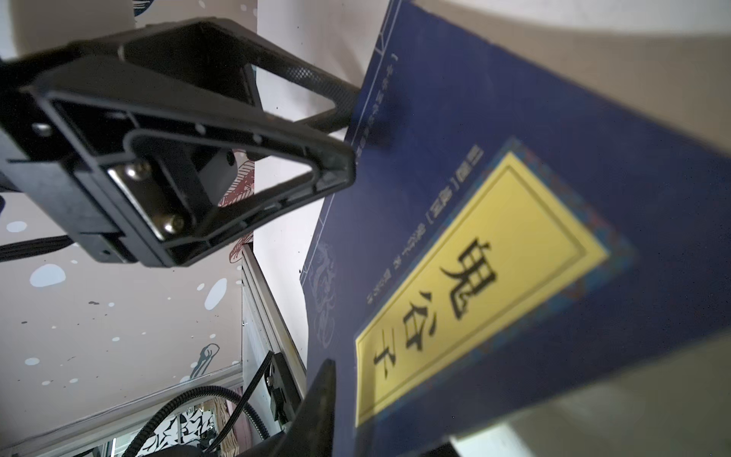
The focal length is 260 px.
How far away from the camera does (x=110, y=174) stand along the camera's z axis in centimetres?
7.5

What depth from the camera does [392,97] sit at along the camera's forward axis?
0.10 meters

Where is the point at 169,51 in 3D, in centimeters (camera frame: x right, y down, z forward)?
(-7.9, -6.6, 10.4)

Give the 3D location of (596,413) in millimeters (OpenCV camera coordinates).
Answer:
(61, 47, 67)

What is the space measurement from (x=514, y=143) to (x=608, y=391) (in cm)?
6.4

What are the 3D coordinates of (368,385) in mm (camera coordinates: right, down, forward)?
(2, 65, 111)

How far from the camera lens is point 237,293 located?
0.50m

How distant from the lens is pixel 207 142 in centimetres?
7.7

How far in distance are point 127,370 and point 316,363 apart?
47.9cm

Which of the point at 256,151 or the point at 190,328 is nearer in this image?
the point at 256,151

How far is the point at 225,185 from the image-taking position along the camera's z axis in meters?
0.14

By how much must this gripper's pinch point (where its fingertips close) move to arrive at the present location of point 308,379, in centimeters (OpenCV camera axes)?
(-4.4, 6.8, 11.4)

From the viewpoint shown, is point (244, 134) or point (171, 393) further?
point (171, 393)

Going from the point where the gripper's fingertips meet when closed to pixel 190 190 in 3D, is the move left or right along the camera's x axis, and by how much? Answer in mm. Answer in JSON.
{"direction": "left", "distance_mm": 62}

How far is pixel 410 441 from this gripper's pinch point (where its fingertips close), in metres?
0.03

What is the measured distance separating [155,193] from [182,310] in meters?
0.47

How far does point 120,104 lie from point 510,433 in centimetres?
14.8

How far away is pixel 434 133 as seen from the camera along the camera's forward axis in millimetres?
84

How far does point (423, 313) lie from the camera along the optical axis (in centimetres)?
9.3

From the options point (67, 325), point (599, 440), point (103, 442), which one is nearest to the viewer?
point (599, 440)

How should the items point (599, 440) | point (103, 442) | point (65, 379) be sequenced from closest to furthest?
point (599, 440)
point (65, 379)
point (103, 442)

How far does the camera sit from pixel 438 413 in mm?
74

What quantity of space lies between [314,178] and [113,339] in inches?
21.02

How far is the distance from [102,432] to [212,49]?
2.077 feet

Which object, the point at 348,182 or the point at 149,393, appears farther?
the point at 149,393

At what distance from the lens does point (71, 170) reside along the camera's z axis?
2.97 inches

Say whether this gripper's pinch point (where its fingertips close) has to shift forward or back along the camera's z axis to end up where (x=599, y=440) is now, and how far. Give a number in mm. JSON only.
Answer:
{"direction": "back", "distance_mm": 27}
